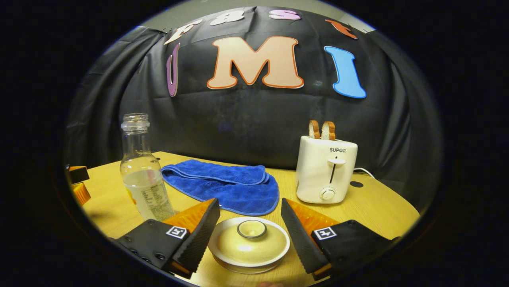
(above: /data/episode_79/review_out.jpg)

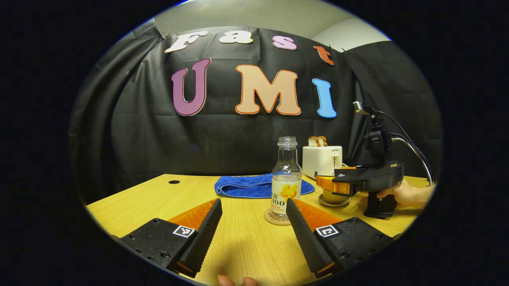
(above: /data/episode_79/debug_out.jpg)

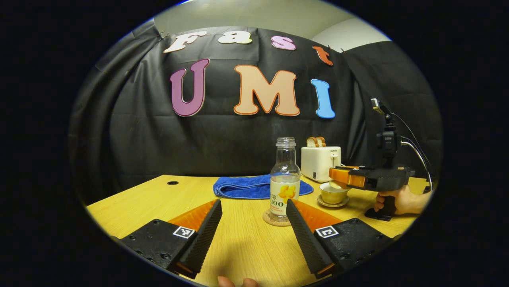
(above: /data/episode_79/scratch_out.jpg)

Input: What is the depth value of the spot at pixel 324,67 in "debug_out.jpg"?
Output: 672 millimeters
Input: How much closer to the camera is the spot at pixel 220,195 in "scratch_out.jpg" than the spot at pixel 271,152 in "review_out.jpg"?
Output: 151 millimeters
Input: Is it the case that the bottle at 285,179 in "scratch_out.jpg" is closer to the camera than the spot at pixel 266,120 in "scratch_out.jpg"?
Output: yes
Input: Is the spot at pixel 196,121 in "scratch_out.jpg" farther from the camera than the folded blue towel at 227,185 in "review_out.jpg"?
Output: yes
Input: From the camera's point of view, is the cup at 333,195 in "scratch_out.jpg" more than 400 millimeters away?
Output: no
